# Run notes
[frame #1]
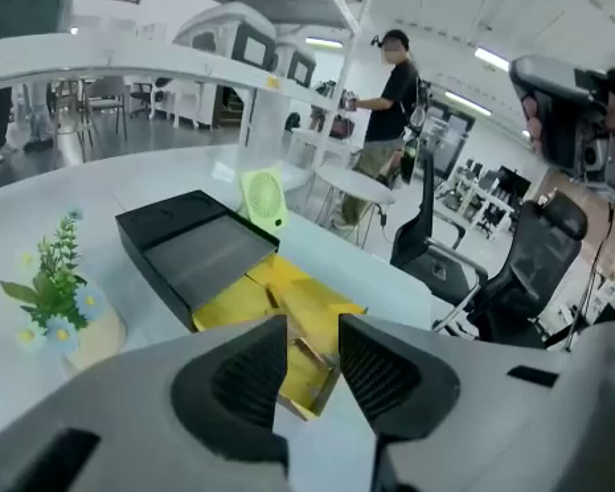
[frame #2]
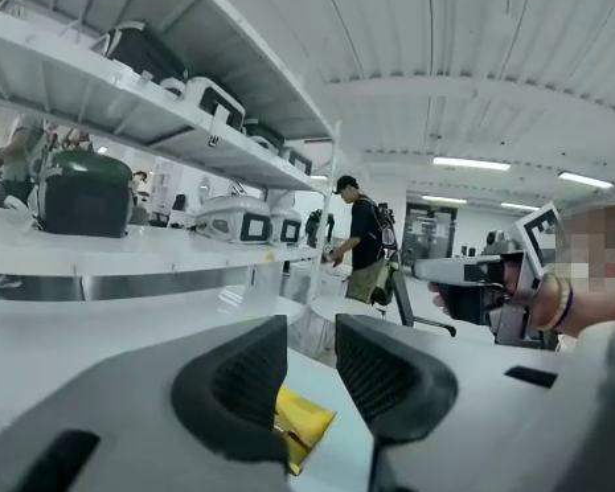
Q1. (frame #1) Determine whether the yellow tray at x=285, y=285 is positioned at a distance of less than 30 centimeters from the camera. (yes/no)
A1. No.

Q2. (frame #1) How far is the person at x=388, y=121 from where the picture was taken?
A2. Approximately 127.9 centimeters.

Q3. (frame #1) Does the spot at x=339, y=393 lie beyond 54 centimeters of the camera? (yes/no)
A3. No.

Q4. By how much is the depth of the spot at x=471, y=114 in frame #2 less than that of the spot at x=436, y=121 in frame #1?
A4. 285.0 centimeters.

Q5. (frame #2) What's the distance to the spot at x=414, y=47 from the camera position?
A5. Approximately 114.1 centimeters.

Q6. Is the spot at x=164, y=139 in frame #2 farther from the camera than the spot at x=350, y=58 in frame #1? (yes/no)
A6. No.

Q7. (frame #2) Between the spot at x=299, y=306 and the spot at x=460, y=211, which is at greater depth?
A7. The spot at x=460, y=211.

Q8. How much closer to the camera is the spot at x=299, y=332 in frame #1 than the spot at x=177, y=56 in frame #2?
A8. 7.9 centimeters.

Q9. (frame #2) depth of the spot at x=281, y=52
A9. Approximately 130.1 centimeters.

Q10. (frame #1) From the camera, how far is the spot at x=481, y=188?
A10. Approximately 339.2 centimeters.

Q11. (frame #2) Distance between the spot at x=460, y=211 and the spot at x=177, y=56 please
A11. Approximately 687.3 centimeters.

